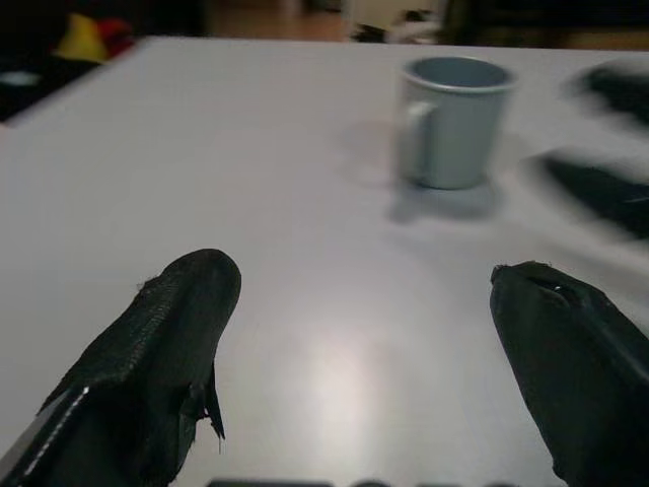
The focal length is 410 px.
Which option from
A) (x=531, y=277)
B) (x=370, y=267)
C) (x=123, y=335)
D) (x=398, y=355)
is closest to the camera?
(x=123, y=335)

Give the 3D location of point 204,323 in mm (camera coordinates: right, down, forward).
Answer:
(-23, 15, 79)

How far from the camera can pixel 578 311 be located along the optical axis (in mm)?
70

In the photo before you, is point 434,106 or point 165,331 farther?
point 434,106

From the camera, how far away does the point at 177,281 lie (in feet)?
0.249

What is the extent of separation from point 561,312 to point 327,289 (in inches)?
6.51

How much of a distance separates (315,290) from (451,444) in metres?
0.102

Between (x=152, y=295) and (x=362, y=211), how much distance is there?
0.229 m

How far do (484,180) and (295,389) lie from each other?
0.747 ft

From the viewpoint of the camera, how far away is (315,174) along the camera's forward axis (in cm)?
32.7

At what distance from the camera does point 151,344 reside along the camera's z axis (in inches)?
2.47

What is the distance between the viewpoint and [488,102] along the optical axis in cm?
26.6

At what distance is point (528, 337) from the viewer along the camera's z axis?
3.28 inches

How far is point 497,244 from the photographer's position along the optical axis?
26.5cm

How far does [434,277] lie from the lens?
0.241 metres

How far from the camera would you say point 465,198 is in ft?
0.999

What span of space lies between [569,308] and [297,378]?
139 millimetres

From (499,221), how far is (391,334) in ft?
0.423

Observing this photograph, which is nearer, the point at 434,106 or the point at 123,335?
the point at 123,335

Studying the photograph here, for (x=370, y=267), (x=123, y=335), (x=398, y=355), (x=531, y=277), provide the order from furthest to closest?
(x=370, y=267)
(x=398, y=355)
(x=531, y=277)
(x=123, y=335)

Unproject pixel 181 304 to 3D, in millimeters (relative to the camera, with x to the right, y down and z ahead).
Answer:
(-25, 10, 71)

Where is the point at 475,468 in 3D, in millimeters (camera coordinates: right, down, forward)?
(58, 86, 159)

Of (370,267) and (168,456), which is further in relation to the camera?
(370,267)
